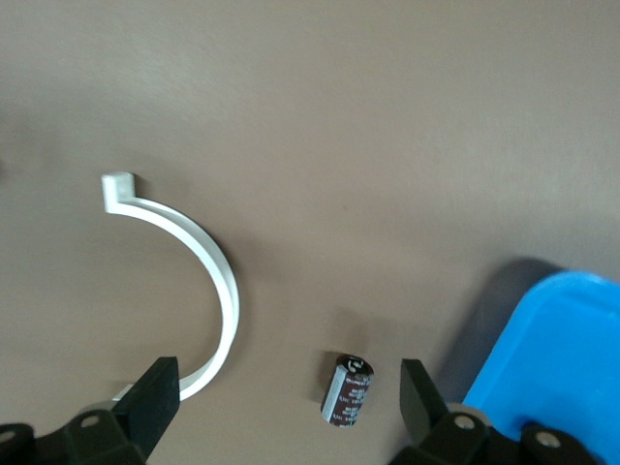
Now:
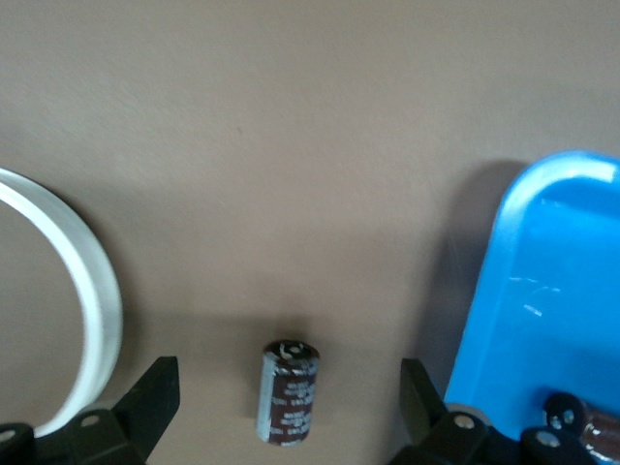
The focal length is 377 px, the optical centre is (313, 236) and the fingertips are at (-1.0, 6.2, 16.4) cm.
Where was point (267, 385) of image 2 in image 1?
[337, 387]
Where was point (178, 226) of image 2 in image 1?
[289, 272]
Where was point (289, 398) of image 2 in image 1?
[350, 398]
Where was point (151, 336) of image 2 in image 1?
[258, 339]
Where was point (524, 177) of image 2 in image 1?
[544, 284]
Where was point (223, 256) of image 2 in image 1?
[317, 294]
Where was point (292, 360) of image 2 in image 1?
[356, 374]
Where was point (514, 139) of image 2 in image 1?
[543, 245]
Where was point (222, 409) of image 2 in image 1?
[301, 395]
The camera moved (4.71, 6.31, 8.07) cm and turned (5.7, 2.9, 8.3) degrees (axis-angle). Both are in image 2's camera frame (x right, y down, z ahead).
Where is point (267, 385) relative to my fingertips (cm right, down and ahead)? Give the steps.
Same point in image 1: (337, 387)
Lens distortion: small
With the camera's turn undone = (337, 387) rotated by (-5.7, -2.9, -8.3) degrees = (344, 428)
Disparity in x = 344 − 267 = 77 px
Pixels from centre = 344 − 313 = 31 px
Depth = (focal length × move right − pixels from centre × move ahead) ÷ disparity = (377 × 4.71 − 31 × 8.07) ÷ 77 = (1775.67 − 250.17) ÷ 77 = 1525.5 ÷ 77 = 19.8 cm
Right of the camera = (x − centre x) × depth ÷ focal length = (267 − 313) × 19.8 ÷ 377 = -2.4 cm
Down from the camera = (y − centre y) × depth ÷ focal length = (385 − 236) × 19.8 ÷ 377 = 7.8 cm
From the fingertips = (right, down, depth) − fingertips = (-2.4, 7.8, 19.8) − (-1.0, 6.2, 16.4) = (-1.4, 1.6, 3.4) cm
Would closing now pinch that exact spot? no
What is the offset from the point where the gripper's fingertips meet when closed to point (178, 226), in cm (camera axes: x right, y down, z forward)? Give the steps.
Same point in image 1: (289, 272)
Lens distortion: small
With the camera's turn undone = (289, 272) rotated by (-5.7, -2.9, -8.3) degrees = (278, 315)
Disparity in x = 278 − 178 = 100 px
Pixels from centre = 278 − 313 = -35 px
Depth = (focal length × move right − pixels from centre × move ahead) ÷ disparity = (377 × 4.71 − (-35) × 8.07) ÷ 100 = (1775.67 − (-282.45)) ÷ 100 = 2058.12 ÷ 100 = 20.6 cm
Right of the camera = (x − centre x) × depth ÷ focal length = (178 − 313) × 20.6 ÷ 377 = -7.4 cm
Down from the camera = (y − centre y) × depth ÷ focal length = (226 − 236) × 20.6 ÷ 377 = -0.5 cm
From the fingertips = (right, down, depth) − fingertips = (-7.4, -0.5, 20.6) − (-1.0, 6.2, 16.4) = (-6.4, -6.7, 4.2) cm
Would closing now pinch that exact spot? no
